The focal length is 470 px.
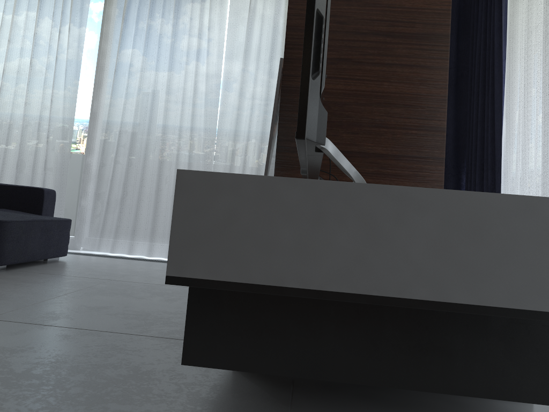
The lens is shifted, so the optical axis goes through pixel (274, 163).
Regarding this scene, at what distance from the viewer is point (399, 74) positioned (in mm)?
2275

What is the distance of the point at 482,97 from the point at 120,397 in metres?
3.24

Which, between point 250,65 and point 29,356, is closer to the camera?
point 29,356

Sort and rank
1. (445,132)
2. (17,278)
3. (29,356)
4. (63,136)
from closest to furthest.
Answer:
(29,356) < (445,132) < (17,278) < (63,136)

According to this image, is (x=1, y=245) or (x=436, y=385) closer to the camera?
(x=436, y=385)

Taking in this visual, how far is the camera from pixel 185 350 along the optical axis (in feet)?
3.21

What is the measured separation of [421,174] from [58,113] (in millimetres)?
3346

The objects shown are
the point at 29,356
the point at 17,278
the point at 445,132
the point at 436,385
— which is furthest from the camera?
the point at 17,278

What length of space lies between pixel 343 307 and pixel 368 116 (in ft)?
4.70

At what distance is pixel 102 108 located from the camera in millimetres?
4157

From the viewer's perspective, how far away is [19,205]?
3.47 m

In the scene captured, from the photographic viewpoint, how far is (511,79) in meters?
3.20

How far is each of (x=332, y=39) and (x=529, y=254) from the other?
5.64 ft

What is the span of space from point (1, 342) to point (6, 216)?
176cm

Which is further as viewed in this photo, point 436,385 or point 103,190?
point 103,190

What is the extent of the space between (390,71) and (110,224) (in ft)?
9.19

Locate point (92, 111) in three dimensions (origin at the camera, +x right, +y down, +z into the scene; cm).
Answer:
(-164, -47, 427)

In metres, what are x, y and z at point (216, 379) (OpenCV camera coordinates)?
(-0.15, 0.56, 1.24)

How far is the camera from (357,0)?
2.33m

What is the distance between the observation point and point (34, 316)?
173 centimetres

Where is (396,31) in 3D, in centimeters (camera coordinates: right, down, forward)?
(59, -64, 230)

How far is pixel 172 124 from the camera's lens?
4.10 m

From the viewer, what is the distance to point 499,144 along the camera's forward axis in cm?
319
